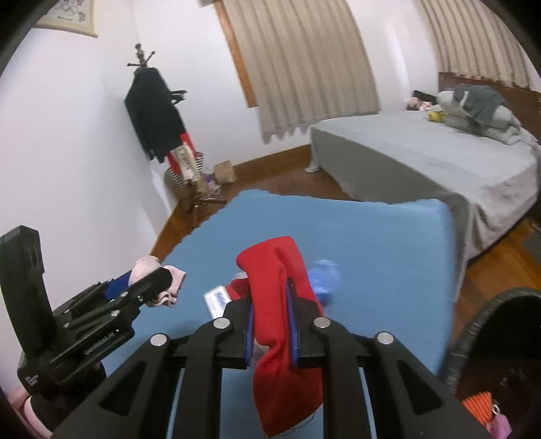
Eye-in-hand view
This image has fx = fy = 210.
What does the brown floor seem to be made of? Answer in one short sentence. The floor seems to be made of wood.
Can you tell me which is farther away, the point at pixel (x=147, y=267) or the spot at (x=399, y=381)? point at pixel (x=147, y=267)
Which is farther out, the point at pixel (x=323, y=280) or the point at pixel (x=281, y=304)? point at pixel (x=323, y=280)
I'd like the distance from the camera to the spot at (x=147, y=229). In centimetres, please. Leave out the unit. 132.7
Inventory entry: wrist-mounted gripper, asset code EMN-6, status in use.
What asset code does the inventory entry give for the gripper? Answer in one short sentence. The gripper's asset code is EMN-6.
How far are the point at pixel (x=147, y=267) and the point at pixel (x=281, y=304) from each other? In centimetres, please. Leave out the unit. 12.2
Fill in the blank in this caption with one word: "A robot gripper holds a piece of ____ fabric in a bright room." Red
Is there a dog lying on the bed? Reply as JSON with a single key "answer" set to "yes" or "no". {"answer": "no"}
